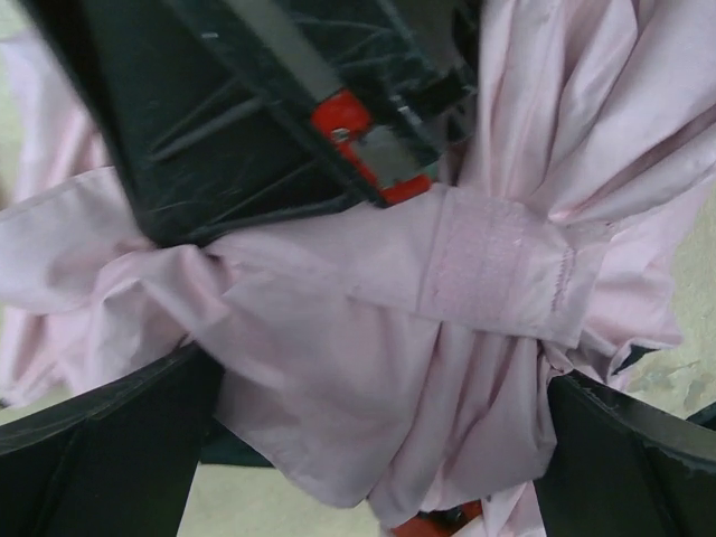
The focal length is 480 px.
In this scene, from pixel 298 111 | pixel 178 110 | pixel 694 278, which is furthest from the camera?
pixel 694 278

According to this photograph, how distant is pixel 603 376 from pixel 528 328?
28 millimetres

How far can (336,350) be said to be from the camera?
4.57 inches

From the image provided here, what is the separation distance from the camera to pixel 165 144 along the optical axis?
99mm

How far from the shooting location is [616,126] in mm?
97

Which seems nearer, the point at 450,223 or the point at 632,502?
the point at 632,502

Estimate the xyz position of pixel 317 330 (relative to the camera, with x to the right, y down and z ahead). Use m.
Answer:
(-0.009, 0.015, 0.116)

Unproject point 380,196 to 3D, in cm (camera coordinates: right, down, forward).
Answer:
(0.4, -1.2, 8.3)

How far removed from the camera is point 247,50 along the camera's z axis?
62 millimetres

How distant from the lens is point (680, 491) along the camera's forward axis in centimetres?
6.1

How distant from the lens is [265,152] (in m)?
0.094

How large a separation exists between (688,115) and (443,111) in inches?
2.58

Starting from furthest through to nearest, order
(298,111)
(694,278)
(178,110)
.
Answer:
(694,278) → (178,110) → (298,111)

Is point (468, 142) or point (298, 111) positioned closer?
point (298, 111)

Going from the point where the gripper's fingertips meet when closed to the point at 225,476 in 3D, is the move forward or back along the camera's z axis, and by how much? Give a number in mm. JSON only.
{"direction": "forward", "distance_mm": 39}

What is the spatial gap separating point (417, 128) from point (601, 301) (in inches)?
3.06

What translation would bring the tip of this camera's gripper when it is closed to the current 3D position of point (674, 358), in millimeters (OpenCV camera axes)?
(124, 11, 35)

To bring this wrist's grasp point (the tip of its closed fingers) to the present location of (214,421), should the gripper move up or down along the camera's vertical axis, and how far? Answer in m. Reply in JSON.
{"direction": "down", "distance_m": 0.019}

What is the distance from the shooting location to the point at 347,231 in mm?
109

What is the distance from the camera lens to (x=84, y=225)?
0.426 feet

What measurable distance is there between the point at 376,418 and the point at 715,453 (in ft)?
0.234

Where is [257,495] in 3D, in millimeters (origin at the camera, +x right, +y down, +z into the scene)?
(-39, 89, 192)

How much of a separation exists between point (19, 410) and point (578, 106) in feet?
0.645

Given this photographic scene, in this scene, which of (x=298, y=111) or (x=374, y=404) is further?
(x=374, y=404)

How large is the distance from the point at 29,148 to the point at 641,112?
15.3 centimetres

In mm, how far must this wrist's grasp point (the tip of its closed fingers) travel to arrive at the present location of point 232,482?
87

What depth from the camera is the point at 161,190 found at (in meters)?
0.110
